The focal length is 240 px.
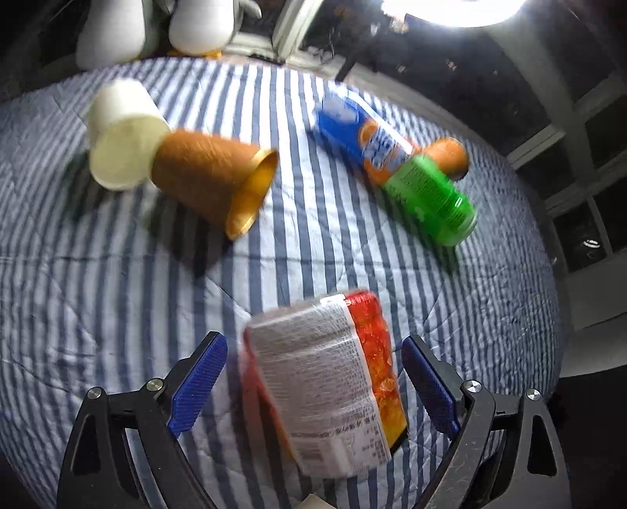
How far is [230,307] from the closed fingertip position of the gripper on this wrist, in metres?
0.075

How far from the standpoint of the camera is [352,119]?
224 mm

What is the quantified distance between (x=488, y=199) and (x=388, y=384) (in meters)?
0.495

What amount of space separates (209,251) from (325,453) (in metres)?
0.161

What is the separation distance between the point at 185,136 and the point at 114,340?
15.9cm

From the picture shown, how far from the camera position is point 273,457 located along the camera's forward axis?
0.142m

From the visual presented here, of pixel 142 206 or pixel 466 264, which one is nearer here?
pixel 142 206

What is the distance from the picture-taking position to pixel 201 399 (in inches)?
3.21

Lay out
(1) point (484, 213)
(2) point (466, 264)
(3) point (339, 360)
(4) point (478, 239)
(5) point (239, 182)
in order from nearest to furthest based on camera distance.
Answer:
(3) point (339, 360) → (5) point (239, 182) → (2) point (466, 264) → (4) point (478, 239) → (1) point (484, 213)

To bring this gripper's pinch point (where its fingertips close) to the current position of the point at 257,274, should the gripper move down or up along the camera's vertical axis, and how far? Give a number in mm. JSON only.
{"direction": "up", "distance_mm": 29}

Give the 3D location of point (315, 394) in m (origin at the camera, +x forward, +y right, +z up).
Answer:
(0.101, 0.000, -0.059)

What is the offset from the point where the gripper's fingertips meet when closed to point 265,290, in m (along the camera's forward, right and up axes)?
(0.056, -0.039, 0.017)

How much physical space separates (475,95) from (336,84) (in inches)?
19.54

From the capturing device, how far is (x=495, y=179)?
446 millimetres

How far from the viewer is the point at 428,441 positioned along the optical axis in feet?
0.636

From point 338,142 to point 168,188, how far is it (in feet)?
0.651

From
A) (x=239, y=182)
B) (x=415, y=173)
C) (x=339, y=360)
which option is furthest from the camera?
(x=415, y=173)

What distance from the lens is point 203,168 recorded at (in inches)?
5.29

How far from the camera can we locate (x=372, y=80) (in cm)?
42.1

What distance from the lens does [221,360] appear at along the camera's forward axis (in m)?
0.110

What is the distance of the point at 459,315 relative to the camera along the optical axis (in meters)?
0.264

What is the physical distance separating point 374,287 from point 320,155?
0.159 meters

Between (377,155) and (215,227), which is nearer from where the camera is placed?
(215,227)

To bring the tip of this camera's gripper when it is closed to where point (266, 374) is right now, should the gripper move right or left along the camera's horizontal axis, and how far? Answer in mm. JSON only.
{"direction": "left", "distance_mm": 24}

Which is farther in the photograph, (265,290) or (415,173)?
(415,173)

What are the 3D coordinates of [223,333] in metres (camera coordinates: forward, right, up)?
(0.163, -0.067, -0.049)

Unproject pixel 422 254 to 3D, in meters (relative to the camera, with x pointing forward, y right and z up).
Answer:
(0.268, 0.129, 0.015)
